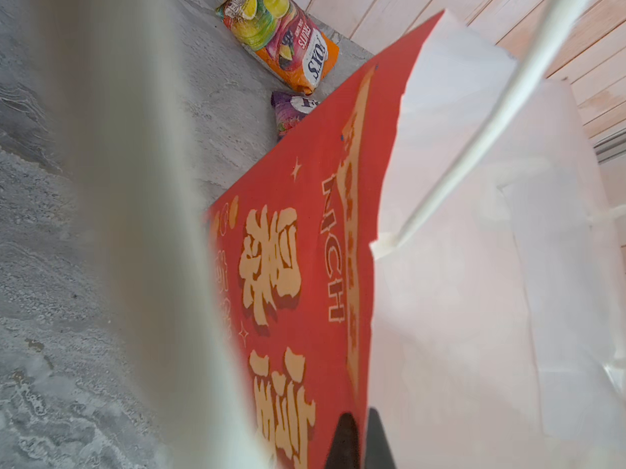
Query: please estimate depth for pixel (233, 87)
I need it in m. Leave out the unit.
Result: 0.412
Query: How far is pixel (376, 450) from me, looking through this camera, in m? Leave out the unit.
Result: 0.075
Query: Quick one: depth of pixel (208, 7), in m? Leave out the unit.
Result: 0.431
